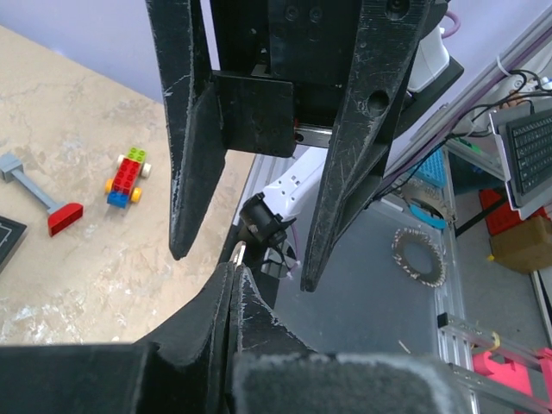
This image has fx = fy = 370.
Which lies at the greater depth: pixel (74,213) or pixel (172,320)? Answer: pixel (74,213)
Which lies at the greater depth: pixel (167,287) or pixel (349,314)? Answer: pixel (349,314)
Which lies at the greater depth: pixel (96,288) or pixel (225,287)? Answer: pixel (96,288)
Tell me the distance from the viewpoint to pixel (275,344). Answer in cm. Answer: about 7.4 cm
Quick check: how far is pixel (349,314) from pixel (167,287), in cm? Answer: about 36.7 cm
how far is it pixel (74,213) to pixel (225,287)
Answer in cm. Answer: about 57.2 cm
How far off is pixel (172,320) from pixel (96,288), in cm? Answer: about 55.6 cm
